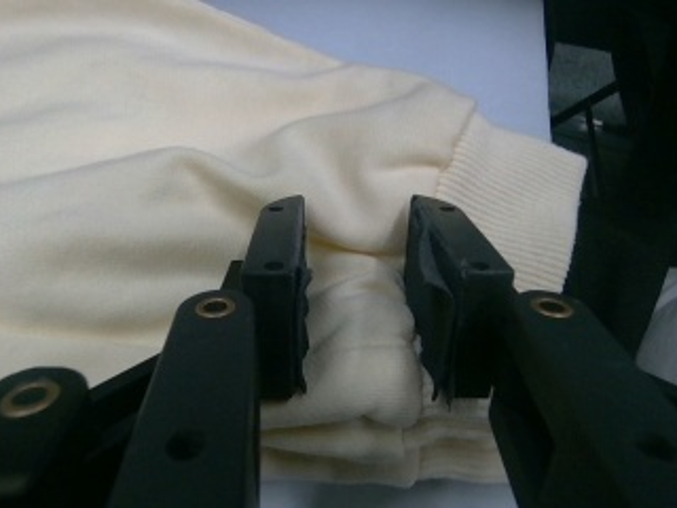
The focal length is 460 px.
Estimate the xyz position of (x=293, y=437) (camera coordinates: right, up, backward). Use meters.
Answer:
(-0.008, -0.033, -0.082)

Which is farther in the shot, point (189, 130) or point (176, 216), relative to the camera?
point (189, 130)

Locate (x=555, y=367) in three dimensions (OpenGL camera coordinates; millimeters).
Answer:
(27, -14, -57)

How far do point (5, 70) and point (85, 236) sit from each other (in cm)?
6.8

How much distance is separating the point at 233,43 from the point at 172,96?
3.0 cm

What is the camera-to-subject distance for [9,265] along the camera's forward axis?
8.0 cm

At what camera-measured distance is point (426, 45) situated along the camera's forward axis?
19.5 centimetres

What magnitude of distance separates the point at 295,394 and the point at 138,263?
0.129ft

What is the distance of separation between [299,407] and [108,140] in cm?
7.8

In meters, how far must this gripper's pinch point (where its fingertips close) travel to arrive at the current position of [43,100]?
0.083

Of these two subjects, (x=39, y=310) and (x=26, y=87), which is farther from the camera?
(x=26, y=87)

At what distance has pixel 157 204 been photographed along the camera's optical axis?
9.0cm

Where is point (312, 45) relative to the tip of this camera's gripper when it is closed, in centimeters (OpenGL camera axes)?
(-1.2, 8.0, -7.9)

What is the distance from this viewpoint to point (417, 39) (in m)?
0.197

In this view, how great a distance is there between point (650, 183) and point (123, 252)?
0.375 m

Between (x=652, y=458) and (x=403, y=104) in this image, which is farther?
(x=403, y=104)

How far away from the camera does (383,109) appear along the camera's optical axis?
10.1cm

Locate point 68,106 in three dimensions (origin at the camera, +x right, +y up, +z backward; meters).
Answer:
(-0.067, 0.037, -0.112)

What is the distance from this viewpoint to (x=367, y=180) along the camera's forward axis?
9.3 centimetres

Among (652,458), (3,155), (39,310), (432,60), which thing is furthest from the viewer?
(432,60)

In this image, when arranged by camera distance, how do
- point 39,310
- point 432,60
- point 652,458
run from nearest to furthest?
point 652,458, point 39,310, point 432,60

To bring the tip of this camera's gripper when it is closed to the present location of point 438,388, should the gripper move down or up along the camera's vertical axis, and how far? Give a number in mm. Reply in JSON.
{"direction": "down", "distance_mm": 27}

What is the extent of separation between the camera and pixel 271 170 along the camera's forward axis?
0.098 meters

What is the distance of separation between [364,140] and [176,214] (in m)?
0.041

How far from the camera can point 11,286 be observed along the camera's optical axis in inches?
3.16

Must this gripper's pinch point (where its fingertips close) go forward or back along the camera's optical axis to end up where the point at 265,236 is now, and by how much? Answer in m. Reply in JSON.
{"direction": "back", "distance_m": 0.029}

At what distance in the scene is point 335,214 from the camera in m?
0.091
